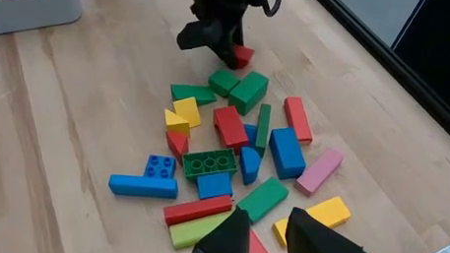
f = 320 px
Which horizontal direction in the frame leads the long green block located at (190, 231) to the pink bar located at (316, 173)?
Right
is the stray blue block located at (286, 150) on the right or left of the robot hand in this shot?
Right
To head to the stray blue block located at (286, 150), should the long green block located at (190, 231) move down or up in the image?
Up
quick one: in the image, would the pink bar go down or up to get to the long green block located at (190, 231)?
Down
